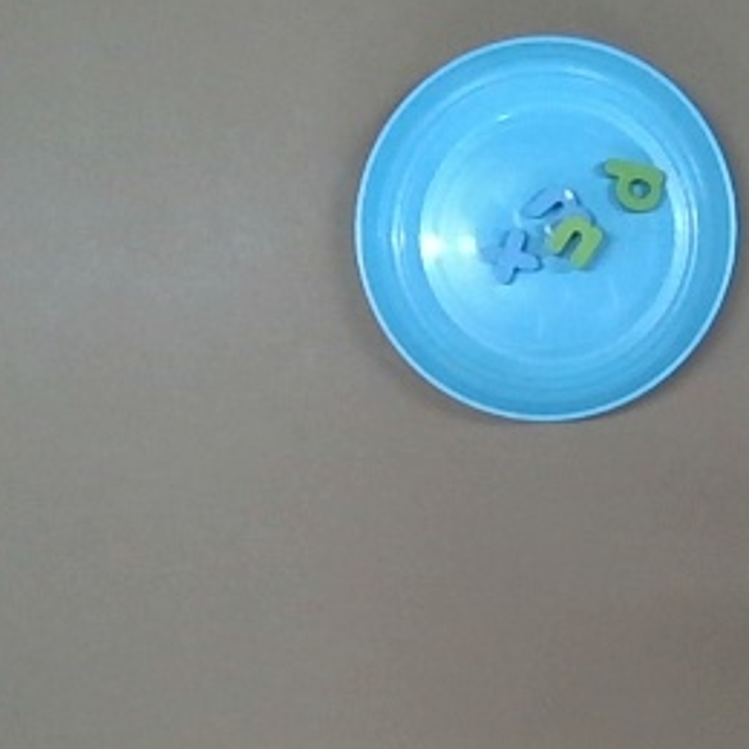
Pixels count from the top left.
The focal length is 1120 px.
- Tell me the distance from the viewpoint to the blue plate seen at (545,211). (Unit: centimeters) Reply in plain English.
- The range from the camera to the blue plate seen at (545,211) is 59.7 cm.
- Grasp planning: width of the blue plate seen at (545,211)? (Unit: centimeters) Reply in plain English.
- The estimated width of the blue plate seen at (545,211) is 19.8 cm.
